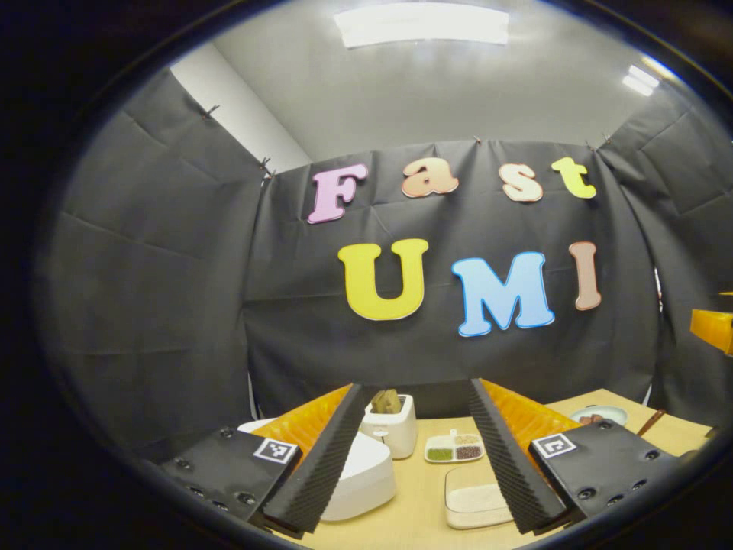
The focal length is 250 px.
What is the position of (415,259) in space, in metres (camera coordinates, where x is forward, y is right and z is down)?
(0.896, 0.183, -0.067)

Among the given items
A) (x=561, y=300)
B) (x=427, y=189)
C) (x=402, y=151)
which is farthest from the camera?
(x=402, y=151)

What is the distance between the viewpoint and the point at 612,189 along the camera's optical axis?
1.951ft

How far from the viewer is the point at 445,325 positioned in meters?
0.807

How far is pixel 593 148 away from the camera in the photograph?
26.29 inches

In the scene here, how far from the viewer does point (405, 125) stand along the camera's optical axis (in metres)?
2.166

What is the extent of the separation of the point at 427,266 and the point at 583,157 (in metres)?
1.057

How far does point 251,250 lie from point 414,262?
2.892 feet

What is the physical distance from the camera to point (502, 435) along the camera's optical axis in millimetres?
66

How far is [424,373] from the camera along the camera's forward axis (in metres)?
0.792

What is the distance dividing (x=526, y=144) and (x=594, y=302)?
0.893 meters

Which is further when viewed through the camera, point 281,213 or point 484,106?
point 484,106

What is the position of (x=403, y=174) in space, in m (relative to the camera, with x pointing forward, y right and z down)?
(1.046, 0.155, -0.535)

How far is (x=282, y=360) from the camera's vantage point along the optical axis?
0.985 m

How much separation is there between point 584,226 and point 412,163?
85.0 cm

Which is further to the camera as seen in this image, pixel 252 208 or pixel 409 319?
pixel 252 208

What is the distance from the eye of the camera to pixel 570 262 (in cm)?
67.8

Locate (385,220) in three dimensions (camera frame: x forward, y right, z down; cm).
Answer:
(100.0, 7.3, -26.0)

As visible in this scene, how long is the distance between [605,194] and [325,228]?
1.324 meters

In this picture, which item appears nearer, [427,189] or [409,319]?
[409,319]

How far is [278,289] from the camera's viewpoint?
1.080 metres

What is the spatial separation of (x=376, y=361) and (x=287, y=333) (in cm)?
41.9

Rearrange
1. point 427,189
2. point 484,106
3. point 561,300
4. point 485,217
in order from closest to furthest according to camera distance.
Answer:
point 561,300, point 485,217, point 427,189, point 484,106
